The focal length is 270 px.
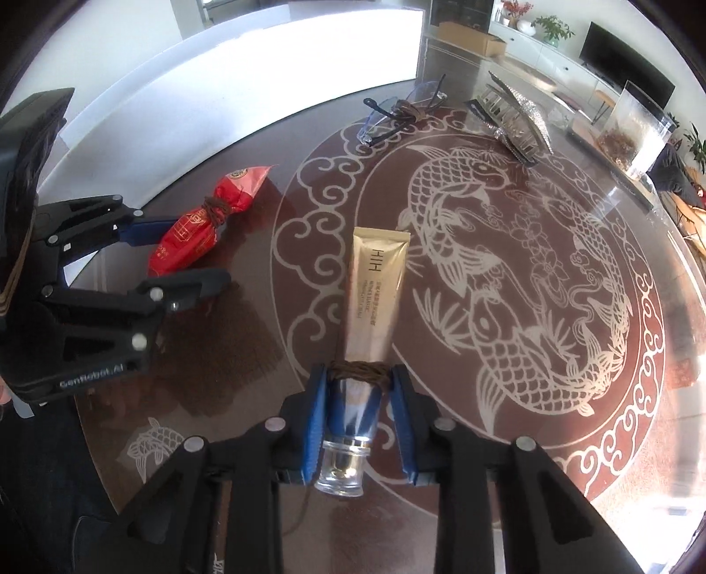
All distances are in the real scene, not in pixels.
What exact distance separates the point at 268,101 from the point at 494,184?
206mm

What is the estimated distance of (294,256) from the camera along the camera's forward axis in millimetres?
155

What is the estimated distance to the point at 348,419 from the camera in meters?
0.10

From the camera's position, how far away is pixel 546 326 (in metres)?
0.14

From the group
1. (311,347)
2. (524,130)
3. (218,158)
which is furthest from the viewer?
(218,158)

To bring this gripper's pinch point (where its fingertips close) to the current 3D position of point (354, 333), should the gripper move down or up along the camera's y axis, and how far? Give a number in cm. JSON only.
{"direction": "up", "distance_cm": 2.3}

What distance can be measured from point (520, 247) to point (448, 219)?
2.09 inches

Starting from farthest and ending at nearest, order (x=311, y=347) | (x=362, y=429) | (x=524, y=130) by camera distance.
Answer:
(x=524, y=130)
(x=311, y=347)
(x=362, y=429)

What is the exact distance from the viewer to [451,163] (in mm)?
183

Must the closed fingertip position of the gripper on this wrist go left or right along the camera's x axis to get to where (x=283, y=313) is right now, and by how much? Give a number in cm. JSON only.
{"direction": "left", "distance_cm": 4.1}

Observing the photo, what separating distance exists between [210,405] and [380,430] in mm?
92

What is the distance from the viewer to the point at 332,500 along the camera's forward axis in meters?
0.11

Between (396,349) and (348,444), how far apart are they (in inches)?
2.13

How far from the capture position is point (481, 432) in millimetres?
118

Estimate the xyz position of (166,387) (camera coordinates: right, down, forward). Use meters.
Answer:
(-0.116, 0.050, 0.129)

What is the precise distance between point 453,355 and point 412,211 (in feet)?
0.30

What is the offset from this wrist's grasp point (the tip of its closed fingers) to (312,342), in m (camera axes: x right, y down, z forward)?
(-0.024, -0.017, 0.008)

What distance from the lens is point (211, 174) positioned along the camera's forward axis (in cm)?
18.9

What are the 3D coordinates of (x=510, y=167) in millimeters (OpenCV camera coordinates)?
(131, -117, 184)

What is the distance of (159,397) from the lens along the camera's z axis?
0.415 feet

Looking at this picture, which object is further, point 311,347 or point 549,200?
point 549,200

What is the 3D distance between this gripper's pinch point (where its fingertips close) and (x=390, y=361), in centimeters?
1.7

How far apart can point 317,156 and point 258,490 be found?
210 mm

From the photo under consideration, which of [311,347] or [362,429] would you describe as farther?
[311,347]

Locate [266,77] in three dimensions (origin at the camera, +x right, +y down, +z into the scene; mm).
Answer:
(-77, -192, 161)

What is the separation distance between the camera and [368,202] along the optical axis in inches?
6.62

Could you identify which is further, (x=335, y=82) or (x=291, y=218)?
(x=335, y=82)
